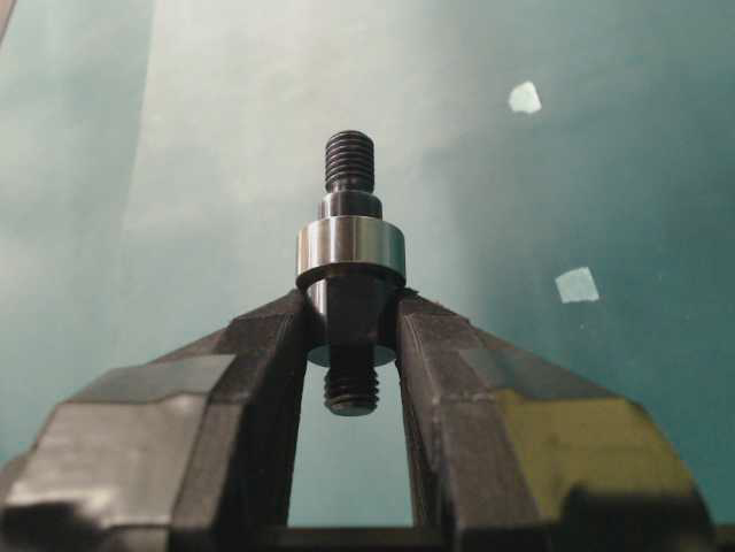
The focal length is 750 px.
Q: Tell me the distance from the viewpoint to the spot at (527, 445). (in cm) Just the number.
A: 7.6
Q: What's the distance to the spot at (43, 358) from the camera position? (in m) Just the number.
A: 0.299
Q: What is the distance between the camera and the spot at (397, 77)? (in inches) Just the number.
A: 10.5
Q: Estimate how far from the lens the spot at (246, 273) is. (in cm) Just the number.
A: 25.9
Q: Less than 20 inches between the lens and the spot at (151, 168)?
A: yes
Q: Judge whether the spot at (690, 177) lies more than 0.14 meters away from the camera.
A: yes
